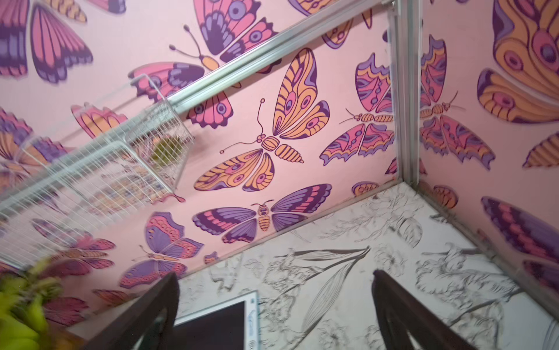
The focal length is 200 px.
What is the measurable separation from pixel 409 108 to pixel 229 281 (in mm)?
570

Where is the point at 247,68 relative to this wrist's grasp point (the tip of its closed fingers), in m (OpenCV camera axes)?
(-0.049, -0.218, 0.245)

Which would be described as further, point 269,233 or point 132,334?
point 269,233

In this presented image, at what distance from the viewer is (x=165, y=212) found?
50.4cm

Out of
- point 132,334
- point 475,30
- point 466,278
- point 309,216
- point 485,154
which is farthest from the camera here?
point 309,216

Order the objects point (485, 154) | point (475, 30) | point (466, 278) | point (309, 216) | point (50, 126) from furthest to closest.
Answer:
point (309, 216)
point (50, 126)
point (466, 278)
point (485, 154)
point (475, 30)

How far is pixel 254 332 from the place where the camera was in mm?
404

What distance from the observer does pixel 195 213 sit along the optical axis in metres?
0.519

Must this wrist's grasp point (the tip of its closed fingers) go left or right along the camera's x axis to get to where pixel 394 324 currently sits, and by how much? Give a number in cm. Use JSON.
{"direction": "right", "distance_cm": 4.9}

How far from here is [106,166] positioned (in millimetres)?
421

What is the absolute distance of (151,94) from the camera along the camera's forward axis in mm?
365

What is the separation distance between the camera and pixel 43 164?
15.61 inches

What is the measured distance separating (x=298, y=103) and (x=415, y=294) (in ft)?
1.291

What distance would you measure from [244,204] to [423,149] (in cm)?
44.8

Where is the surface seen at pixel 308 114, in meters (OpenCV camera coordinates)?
(0.073, -0.116, 0.427)

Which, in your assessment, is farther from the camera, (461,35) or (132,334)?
(461,35)

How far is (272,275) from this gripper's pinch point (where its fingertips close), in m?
0.426

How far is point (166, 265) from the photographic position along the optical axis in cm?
59.7

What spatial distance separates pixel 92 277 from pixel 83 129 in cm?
44.8

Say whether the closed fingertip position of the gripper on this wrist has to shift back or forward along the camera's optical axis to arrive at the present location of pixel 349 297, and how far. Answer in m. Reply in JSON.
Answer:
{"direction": "forward", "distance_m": 0.286}

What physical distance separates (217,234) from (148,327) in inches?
20.40

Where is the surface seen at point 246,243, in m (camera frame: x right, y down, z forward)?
(-0.087, 0.202, 0.599)

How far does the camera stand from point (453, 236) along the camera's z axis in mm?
382

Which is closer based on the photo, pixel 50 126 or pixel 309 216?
pixel 50 126

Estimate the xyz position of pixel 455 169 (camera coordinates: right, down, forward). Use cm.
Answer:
(35.2, -0.5, 38.1)

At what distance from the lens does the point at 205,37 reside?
0.333m

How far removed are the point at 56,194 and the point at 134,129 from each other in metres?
0.280
